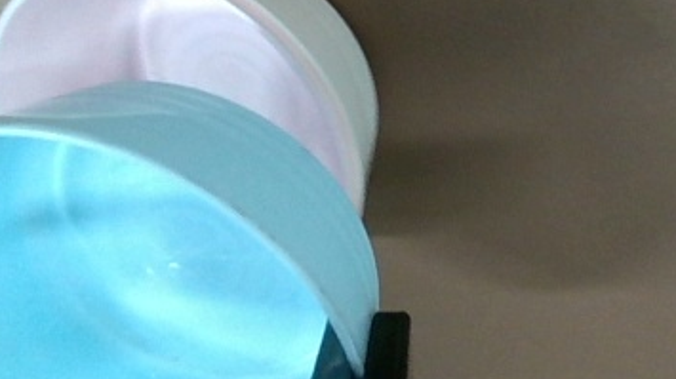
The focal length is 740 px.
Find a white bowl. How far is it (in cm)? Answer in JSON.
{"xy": [330, 73], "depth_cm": 20.0}
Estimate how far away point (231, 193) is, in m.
0.130
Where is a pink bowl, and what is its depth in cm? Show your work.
Pixel: (166, 50)
Endpoints: (7, 3), (378, 105)
Span in the image = sqrt((378 - 7)^2 + (105 - 3)^2) = 385 px
Physical span: about 11.9 cm
Distance from the camera = focal length * physical span / span in the image = 740 * 11.9 / 385 = 22.9 cm
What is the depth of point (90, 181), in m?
0.183
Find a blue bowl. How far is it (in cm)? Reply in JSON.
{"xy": [88, 298], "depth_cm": 19.1}
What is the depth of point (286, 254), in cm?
13.0
